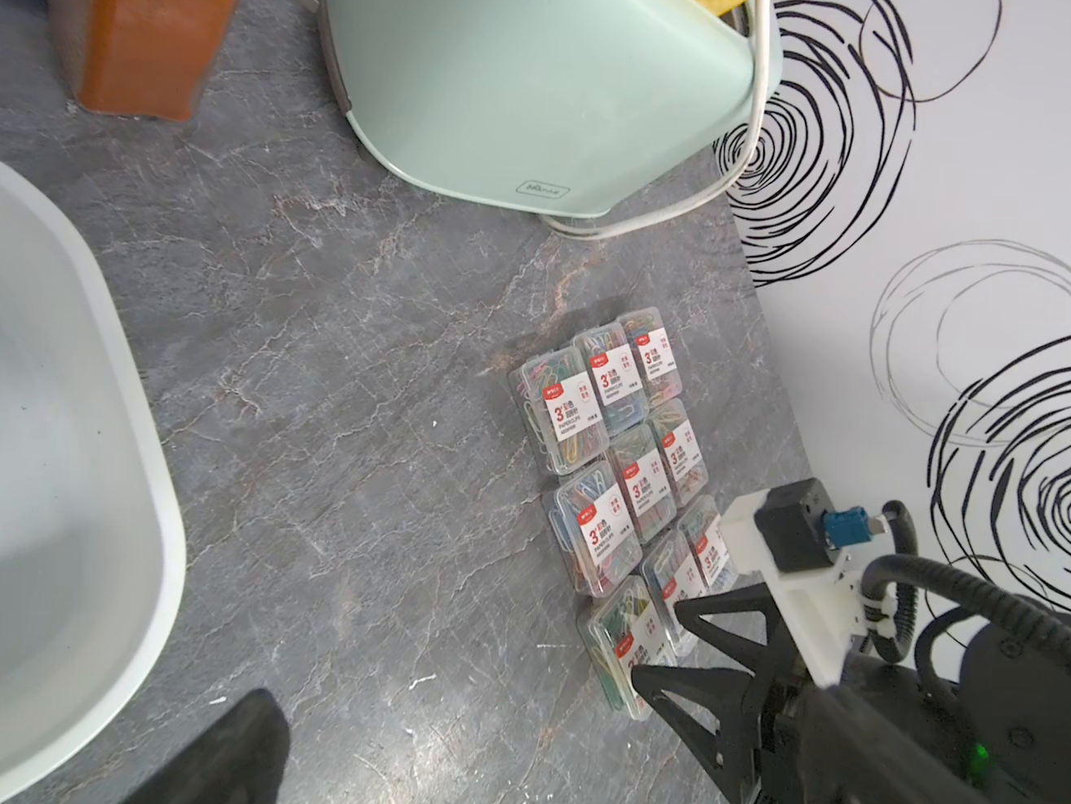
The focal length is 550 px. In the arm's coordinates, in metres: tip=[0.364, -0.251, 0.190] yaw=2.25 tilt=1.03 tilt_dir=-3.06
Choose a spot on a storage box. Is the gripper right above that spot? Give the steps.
Storage box: pixel (138, 449)
Where the gripper would land: (234, 644)
Gap right in the picture ≈ -0.052 m
Gap up in the picture ≈ 0.056 m
Picture right, in the arm's axes = (cos(yaw), sin(yaw)) = (cos(2.25), sin(2.25)) = (-0.628, 0.778)
Picture up, in the arm's axes = (-sin(yaw), cos(yaw)) = (-0.778, -0.628)
Move = gap right × picture right + gap up × picture up = -0.052 × (-0.628, 0.778) + 0.056 × (-0.778, -0.628) = (-0.011, -0.076) m
Goal = tip + move = (0.364, -0.251) + (-0.011, -0.076) = (0.353, -0.327) m
Distance to move = √((-0.011)² + (-0.076)²) = 0.077 m
Lined up (within 0.02 m)? 0.077 ≥ 0.02, so no
